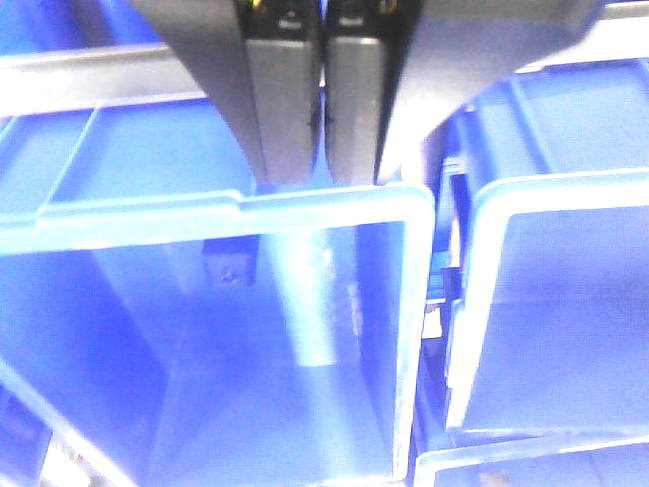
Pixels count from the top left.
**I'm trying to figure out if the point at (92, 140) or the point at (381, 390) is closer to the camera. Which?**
point at (92, 140)

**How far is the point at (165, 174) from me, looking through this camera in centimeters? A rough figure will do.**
34

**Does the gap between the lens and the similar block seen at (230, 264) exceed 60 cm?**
no

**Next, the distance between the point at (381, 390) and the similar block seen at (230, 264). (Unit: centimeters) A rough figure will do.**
26

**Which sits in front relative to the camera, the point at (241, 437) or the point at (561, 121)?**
point at (561, 121)

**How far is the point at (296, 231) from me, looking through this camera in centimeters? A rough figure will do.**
54

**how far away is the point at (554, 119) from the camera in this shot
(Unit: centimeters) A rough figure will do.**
35

